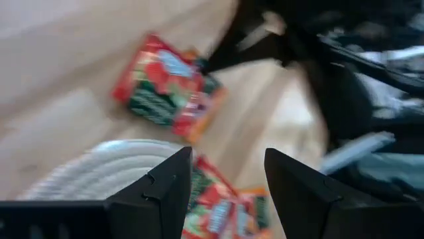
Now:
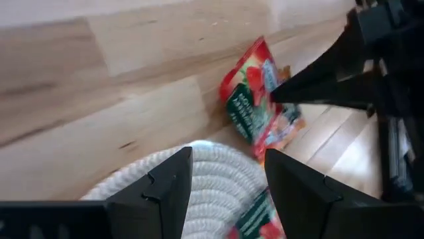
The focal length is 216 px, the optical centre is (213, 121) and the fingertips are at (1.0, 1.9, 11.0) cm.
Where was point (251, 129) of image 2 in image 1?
[166, 116]
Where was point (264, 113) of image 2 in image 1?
[178, 97]
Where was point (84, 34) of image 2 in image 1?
out of view
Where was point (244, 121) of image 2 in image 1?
[155, 111]
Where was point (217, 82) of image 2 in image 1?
[110, 86]
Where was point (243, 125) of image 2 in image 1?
[155, 115]
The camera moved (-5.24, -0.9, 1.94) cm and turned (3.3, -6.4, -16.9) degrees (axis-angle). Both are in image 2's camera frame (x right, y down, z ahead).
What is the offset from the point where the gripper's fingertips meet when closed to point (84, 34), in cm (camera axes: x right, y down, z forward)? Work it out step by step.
In image 1: out of view, so can't triangulate
Estimated depth ~ 10.2 cm
Right of the camera = (x - centre x) * depth / focal length = (84 - 213) * 10.2 / 216 = -6.1 cm
Down from the camera = (y - centre y) * depth / focal length = (34 - 121) * 10.2 / 216 = -4.1 cm
Offset = (right, down, depth) - fingertips = (-6.1, -4.1, 10.2) - (1.0, 1.9, 11.0) = (-7.1, -6.0, -0.8) cm
Would the fingertips close on that exact spot? no
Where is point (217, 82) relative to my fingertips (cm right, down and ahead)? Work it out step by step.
In image 1: (110, 86)
Lens distortion: small
Corrected for the turn = (110, 86) rotated by (-3.3, 6.4, 16.9) degrees = (151, 76)
Disparity in x = 151 - 217 = -66 px
Pixels from centre = 151 - 213 = -62 px
Depth = (focal length * move right - pixels from centre * move ahead) / disparity = (216 * (-5.24) - (-62) * 1.94) / (-66) = (-1131.84 - (-120.28)) / (-66) = -1011.56 / (-66) = 15.3 cm
Right of the camera = (x - centre x) * depth / focal length = (217 - 213) * 15.3 / 216 = 0.3 cm
Down from the camera = (y - centre y) * depth / focal length = (82 - 121) * 15.3 / 216 = -2.8 cm
Offset = (right, down, depth) - fingertips = (0.3, -2.8, 15.3) - (1.0, 1.9, 11.0) = (-0.7, -4.7, 4.3) cm
Would the fingertips close on that exact spot? no
